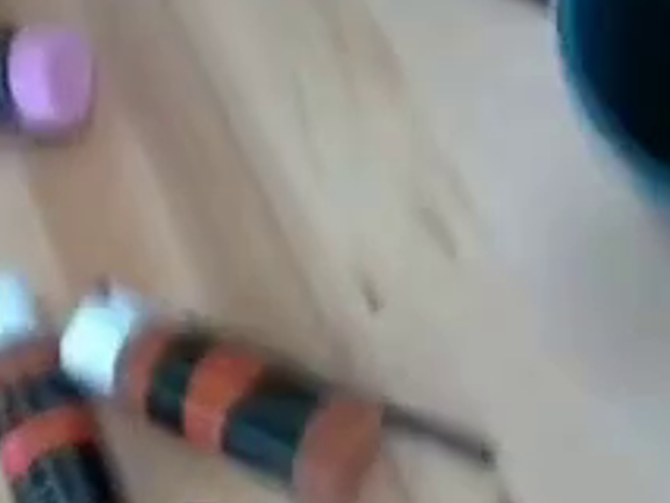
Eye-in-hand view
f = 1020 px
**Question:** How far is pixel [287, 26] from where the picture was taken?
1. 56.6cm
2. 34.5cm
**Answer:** 2.

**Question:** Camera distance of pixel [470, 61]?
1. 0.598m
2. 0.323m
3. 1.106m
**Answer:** 2.

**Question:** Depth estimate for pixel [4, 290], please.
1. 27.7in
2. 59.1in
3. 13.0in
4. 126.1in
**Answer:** 3.

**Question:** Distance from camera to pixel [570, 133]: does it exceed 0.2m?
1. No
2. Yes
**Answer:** 2.

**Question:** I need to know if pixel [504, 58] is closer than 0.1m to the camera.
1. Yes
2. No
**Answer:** 2.

